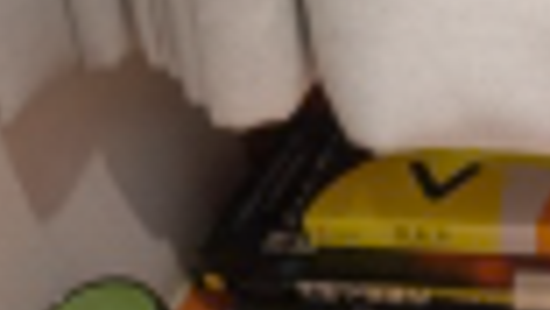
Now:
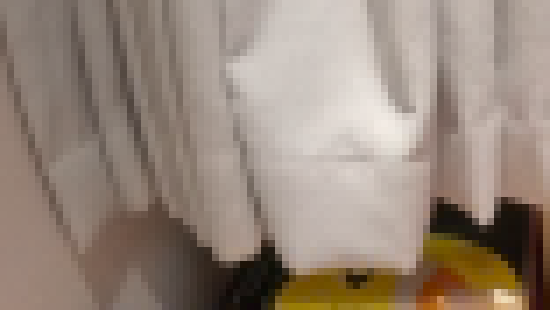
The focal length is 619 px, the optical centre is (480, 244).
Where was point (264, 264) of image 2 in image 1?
[291, 164]
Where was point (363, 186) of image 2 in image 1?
out of view
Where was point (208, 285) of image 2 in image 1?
[209, 193]
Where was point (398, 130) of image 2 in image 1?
out of view
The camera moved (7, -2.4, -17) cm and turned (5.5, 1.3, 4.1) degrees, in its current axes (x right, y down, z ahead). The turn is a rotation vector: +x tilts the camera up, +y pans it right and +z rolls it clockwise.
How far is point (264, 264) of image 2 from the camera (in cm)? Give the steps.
Same point in image 1: (291, 164)
Lens distortion: too large to triangulate
Depth by eye ≈ 56.1 cm
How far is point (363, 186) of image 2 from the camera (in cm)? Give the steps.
Same point in image 1: out of view, so can't triangulate
Depth by eye ≈ 31.9 cm
